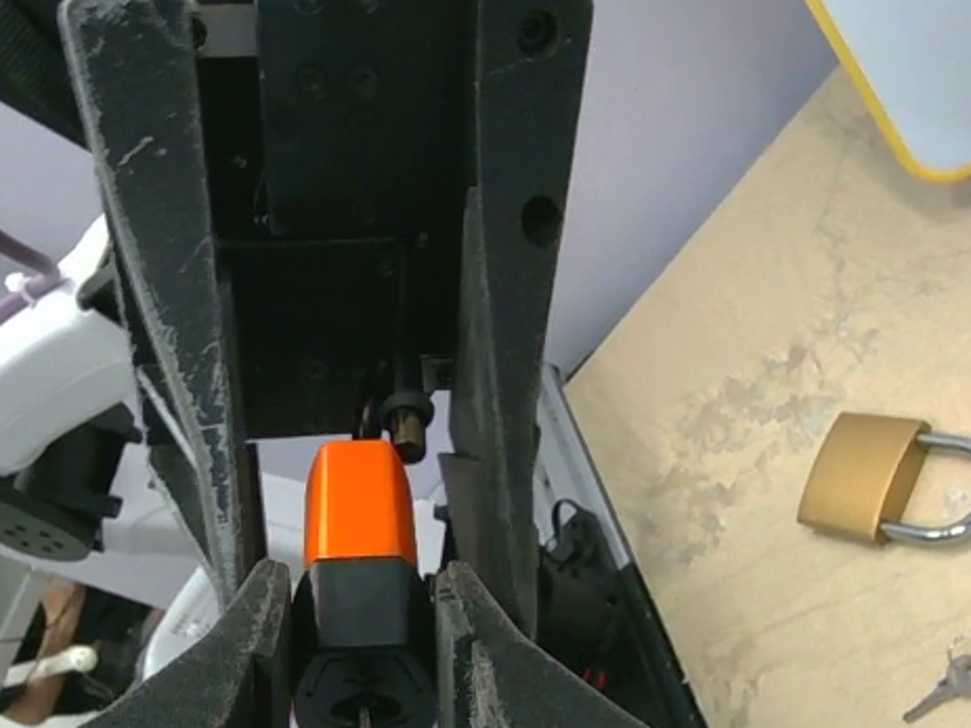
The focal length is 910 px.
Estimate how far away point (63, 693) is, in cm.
180.2
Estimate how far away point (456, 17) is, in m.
0.17
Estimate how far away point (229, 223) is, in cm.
18.5
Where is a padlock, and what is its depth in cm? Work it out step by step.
Pixel: (875, 447)
Endpoints: (895, 538), (916, 420)
Size in pixels = sqrt((916 - 895)^2 + (538 - 420)^2) = 120 px
Actual size ≈ 6.1 cm
Depth = focal length * actual size / size in pixels = 910 * 6.1 / 120 = 46.3 cm
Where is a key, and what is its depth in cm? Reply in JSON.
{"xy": [963, 684], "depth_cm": 40.3}
